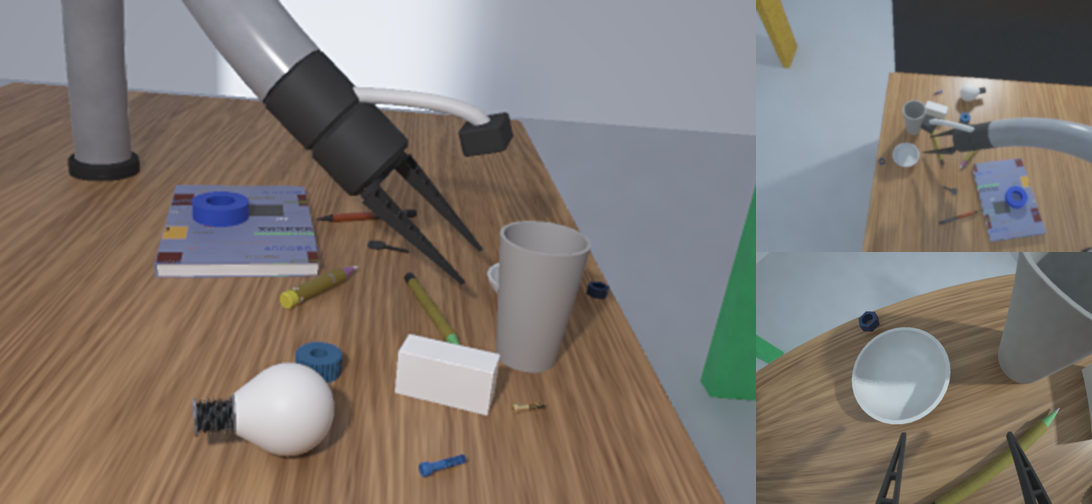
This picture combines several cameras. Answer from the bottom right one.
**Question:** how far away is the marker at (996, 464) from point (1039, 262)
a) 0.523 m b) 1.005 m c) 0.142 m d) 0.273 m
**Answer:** c)

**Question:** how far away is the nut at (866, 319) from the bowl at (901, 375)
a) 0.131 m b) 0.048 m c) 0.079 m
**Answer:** c)

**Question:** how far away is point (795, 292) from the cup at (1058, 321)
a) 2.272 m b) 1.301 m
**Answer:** a)

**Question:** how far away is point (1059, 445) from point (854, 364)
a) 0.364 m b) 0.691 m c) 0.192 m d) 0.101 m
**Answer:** c)

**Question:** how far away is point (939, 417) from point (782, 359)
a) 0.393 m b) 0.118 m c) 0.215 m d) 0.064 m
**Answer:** c)

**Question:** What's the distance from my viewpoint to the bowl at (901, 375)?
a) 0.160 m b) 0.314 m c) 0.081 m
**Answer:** a)

